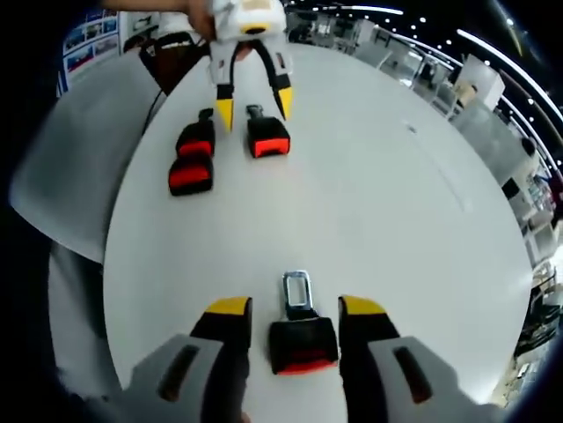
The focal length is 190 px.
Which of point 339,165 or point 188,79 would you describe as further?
point 188,79

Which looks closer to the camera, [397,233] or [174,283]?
[174,283]

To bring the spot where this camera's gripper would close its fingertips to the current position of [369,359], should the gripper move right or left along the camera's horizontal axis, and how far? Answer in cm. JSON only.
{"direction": "right", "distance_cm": 2.6}

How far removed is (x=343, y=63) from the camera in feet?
2.468

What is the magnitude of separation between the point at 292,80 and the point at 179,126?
336 mm

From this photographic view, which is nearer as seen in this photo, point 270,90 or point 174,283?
point 174,283

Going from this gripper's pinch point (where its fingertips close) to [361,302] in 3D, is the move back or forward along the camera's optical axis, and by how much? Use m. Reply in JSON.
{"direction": "back", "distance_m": 0.037}

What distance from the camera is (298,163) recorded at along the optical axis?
0.231 m

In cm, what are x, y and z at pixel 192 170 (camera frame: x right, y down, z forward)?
(-9.6, -4.6, 16.8)

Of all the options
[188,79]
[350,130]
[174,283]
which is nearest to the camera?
[174,283]

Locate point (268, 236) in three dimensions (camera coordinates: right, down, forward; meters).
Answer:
(-0.017, 0.020, 0.174)

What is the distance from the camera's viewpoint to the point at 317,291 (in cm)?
15.2

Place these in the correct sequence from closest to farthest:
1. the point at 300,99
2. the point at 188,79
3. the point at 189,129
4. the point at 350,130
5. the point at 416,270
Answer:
the point at 416,270, the point at 189,129, the point at 350,130, the point at 300,99, the point at 188,79

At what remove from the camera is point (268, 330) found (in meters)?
0.130

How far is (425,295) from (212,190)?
0.271m

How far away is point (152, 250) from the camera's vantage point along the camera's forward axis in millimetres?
149

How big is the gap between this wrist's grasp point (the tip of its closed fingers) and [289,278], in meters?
0.030

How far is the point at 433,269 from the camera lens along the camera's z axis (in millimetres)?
172

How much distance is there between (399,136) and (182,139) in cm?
40.7

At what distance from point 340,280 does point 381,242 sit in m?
0.067

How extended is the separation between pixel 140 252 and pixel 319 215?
196 millimetres

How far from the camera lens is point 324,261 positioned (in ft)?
0.550

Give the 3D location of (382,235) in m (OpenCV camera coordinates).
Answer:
(0.106, 0.023, 0.189)

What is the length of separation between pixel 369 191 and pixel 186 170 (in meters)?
0.216

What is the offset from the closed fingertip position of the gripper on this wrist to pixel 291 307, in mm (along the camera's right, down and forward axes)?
(-1, 10, 7)

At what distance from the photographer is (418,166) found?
0.909 ft

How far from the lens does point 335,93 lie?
1.301ft
